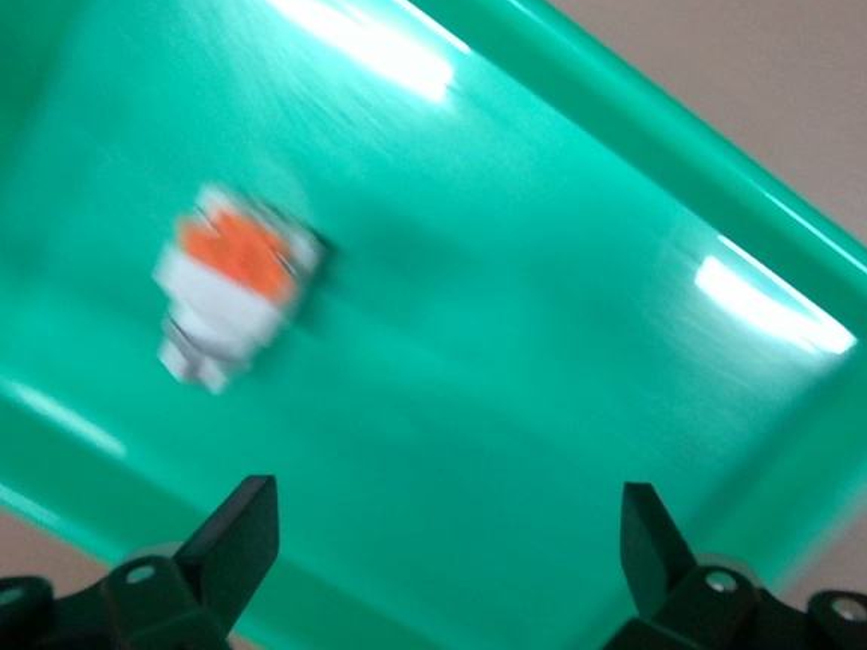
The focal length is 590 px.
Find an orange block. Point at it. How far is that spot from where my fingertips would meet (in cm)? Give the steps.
Where the fingertips would meet: at (450, 515), depth: about 16.4 cm
Orange block: at (234, 290), depth: about 18.7 cm
Forward = object depth - fingertip depth = 18.7 - 16.4 = 2.3 cm
Right of the fingertips: about -7.1 cm
Down from the fingertips: about -6.4 cm
Distance = sqrt(forward^2 + right^2 + down^2) = sqrt(2.3^2 + (-7.1)^2 + (-6.4)^2) = 9.8 cm
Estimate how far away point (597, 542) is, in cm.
24.4
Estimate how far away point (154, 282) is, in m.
0.22
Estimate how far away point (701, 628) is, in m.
0.09
